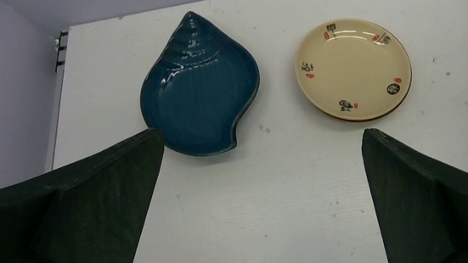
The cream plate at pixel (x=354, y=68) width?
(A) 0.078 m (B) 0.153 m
B

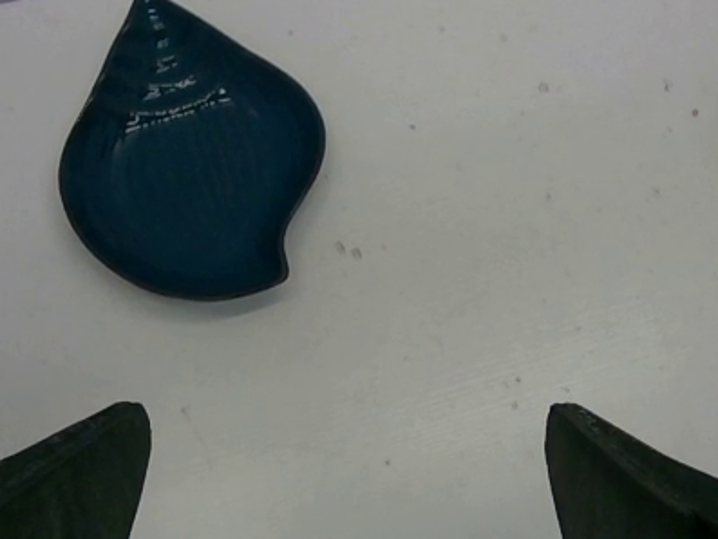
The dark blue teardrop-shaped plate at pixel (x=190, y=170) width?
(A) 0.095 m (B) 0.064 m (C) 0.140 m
C

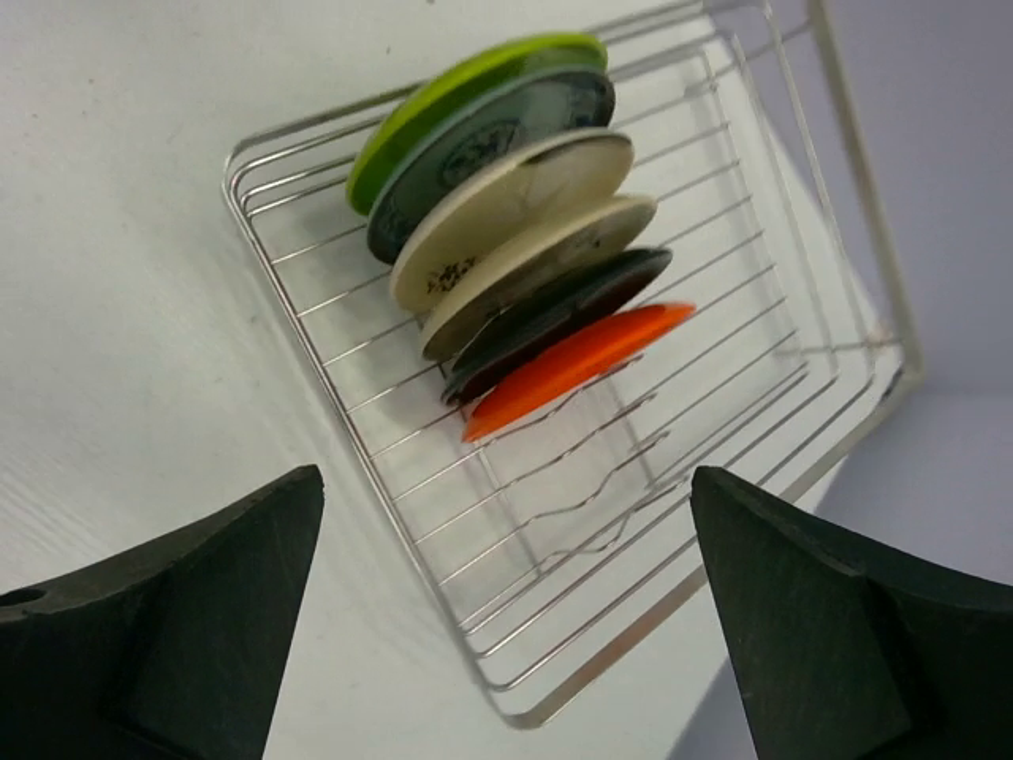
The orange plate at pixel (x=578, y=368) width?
0.022 m

